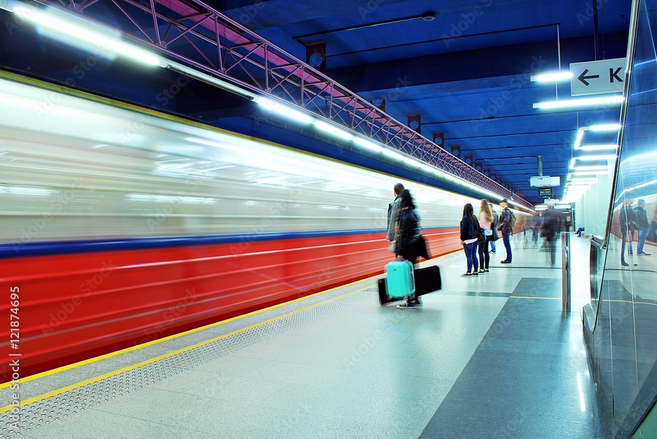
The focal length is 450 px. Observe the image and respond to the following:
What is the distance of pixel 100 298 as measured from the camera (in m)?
3.81

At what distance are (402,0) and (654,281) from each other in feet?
18.9

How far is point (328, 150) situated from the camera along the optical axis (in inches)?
494

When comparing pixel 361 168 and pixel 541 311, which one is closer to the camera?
pixel 541 311

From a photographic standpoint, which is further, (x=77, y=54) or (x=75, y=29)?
(x=77, y=54)

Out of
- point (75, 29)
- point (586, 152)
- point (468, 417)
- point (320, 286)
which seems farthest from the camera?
point (586, 152)

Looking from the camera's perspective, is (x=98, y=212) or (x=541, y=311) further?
(x=541, y=311)

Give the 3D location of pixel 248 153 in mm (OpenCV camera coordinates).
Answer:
(-1057, -871, 5863)

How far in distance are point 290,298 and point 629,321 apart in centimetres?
531

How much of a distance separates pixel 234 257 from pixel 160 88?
4030 mm

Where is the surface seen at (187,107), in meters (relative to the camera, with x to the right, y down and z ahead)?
(-2.62, -2.07, 8.29)

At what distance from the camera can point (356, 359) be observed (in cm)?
367

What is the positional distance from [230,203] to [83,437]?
3.35 m

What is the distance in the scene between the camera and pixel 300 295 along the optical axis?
702 centimetres

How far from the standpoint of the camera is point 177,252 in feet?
15.1

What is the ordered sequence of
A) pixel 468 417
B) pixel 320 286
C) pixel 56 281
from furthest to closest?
1. pixel 320 286
2. pixel 56 281
3. pixel 468 417

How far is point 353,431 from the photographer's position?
7.96 feet

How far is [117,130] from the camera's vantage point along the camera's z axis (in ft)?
13.4

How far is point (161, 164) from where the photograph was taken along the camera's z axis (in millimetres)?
4520

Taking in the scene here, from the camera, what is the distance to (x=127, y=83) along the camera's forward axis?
722 cm

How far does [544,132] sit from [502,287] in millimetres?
11734

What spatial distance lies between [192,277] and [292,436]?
110 inches

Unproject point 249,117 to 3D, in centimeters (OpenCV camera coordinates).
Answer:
(-171, -220, 965)
